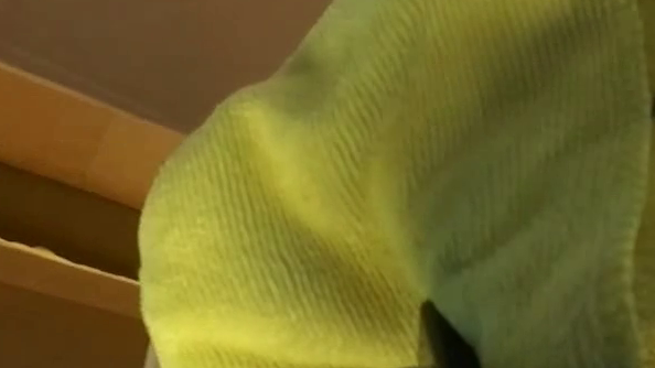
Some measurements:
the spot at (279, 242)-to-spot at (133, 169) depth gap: 510 millimeters.
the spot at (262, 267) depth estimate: 164 millimeters.
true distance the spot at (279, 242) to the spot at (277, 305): 13 millimeters.
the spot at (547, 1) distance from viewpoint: 141 millimeters.
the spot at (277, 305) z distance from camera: 162 millimeters.
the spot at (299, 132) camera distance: 160 millimeters.
